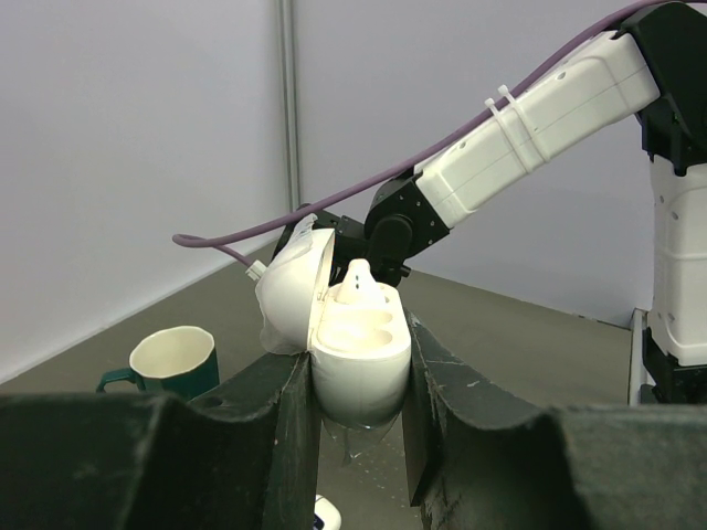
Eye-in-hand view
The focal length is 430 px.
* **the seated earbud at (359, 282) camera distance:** 13.1cm
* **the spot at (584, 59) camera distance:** 30.6cm
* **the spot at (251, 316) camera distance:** 70.3cm
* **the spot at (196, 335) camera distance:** 48.0cm
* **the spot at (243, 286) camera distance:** 78.8cm
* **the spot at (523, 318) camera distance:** 71.4cm
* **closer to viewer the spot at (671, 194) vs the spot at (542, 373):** The spot at (671, 194)
